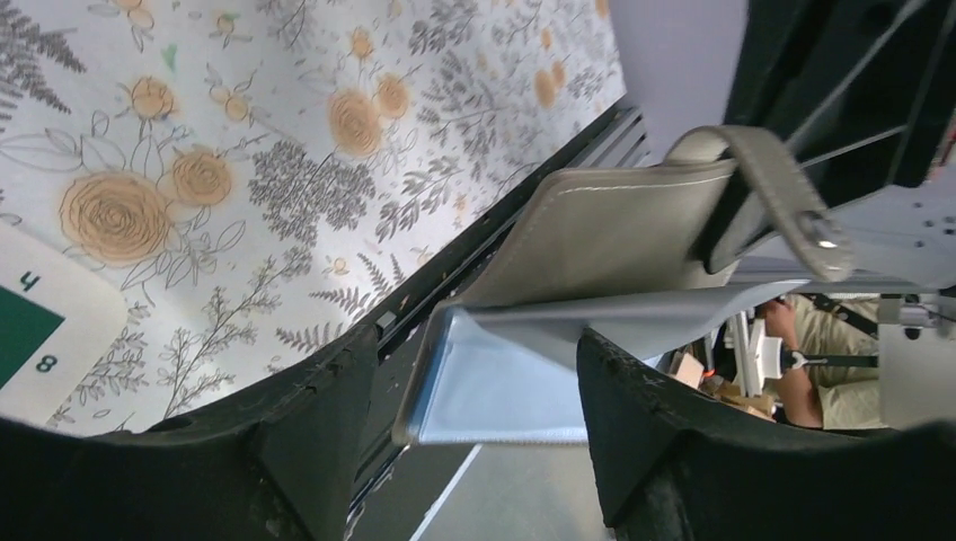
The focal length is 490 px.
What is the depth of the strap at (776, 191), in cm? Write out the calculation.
Physical size ≈ 4.4 cm
Endpoints: (692, 130), (849, 244)
Size in the image = √((849 - 692)² + (244 - 130)²) = 194 px
Depth = focal length · physical size / size in the image = 490 · 4.4 / 194 = 11.1 cm
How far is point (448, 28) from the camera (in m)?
0.385
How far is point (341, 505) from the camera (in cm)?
11.4
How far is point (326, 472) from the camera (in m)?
0.102
